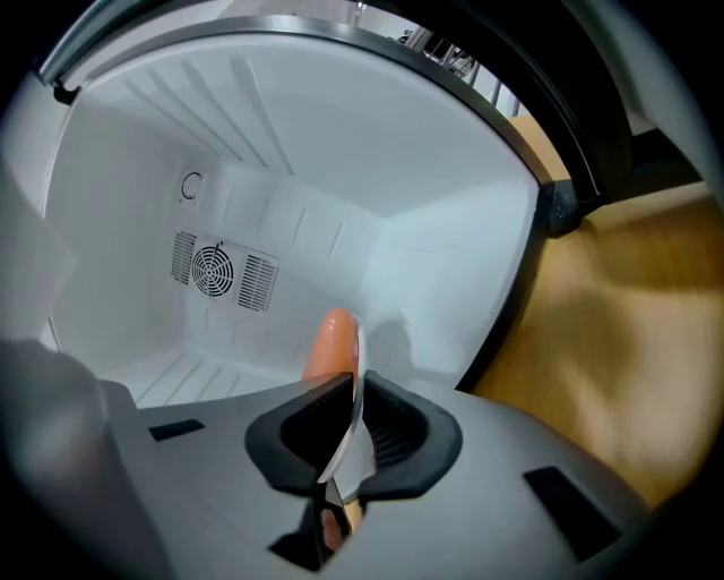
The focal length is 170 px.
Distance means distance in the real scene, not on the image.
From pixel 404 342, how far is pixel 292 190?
0.251 m

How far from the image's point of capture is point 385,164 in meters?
0.120

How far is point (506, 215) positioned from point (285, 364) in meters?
0.362

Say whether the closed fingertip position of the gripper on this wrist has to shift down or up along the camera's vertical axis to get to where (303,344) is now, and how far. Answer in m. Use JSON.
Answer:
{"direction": "down", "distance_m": 0.049}

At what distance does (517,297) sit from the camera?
0.306 ft

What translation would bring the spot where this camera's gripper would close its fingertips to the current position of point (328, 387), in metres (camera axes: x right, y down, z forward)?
(-0.010, 0.000, -0.024)

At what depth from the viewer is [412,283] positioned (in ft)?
0.493

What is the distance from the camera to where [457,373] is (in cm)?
8.6

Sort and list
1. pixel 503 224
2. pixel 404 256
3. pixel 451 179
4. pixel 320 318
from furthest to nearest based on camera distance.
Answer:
1. pixel 320 318
2. pixel 404 256
3. pixel 451 179
4. pixel 503 224

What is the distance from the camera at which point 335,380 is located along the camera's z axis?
9.3 cm

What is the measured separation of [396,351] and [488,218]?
0.121 metres

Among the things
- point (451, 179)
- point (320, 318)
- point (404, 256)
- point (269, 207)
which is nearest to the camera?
point (451, 179)

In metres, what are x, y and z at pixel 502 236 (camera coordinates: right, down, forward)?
(0.080, -0.029, 0.078)

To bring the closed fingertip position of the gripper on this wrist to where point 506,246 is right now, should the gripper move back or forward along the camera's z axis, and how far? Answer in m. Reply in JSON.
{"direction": "back", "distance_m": 0.031}

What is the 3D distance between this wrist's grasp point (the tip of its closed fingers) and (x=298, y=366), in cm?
24.0

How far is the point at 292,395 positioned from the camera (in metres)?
0.069

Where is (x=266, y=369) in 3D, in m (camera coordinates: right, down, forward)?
(-0.182, 0.159, 0.288)

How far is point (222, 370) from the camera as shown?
9.68 inches

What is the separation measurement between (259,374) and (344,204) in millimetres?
343

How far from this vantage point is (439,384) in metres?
0.093

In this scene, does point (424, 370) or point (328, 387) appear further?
point (424, 370)

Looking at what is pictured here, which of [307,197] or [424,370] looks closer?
[424,370]

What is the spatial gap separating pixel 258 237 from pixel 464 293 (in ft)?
0.892

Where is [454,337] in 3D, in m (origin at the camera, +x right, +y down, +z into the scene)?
(0.057, 0.030, 0.094)

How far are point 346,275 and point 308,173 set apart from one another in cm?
15.8

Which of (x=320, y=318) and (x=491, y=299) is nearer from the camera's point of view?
(x=491, y=299)

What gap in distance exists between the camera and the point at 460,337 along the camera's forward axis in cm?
9.0
